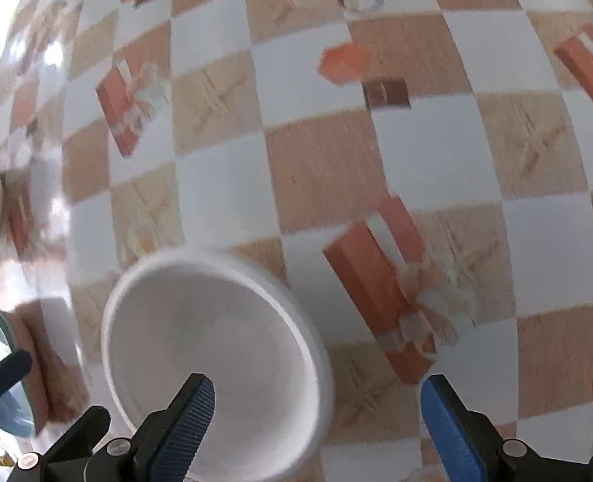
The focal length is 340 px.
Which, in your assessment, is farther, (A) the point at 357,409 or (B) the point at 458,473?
(A) the point at 357,409

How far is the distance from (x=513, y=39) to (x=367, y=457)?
30.1 cm

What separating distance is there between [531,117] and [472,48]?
59mm

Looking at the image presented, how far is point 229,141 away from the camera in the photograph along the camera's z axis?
0.219 meters

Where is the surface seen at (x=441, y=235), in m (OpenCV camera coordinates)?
(0.082, -0.005, 0.182)

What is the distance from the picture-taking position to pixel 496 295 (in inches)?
6.83

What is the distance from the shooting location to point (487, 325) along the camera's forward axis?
0.570 feet

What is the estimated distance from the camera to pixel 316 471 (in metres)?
0.199

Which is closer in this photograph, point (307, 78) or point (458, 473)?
point (458, 473)

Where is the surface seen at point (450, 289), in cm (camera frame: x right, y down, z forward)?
(8.8, 2.6, 18.0)

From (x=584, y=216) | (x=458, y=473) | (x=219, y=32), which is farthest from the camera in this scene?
(x=219, y=32)

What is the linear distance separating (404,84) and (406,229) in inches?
3.58

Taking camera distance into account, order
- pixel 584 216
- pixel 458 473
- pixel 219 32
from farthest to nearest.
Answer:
pixel 219 32, pixel 584 216, pixel 458 473

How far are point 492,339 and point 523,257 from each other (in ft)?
0.173

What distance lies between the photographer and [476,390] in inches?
6.82

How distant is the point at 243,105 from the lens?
0.712 ft

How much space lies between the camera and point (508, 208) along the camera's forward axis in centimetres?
17.2

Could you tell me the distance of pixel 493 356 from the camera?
0.171 m

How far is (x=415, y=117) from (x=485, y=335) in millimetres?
137

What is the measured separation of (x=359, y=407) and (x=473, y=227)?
0.130 m

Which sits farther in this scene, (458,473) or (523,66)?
(523,66)

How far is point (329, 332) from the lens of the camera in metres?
0.197

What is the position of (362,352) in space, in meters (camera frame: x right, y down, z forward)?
(0.039, 0.066, 0.191)
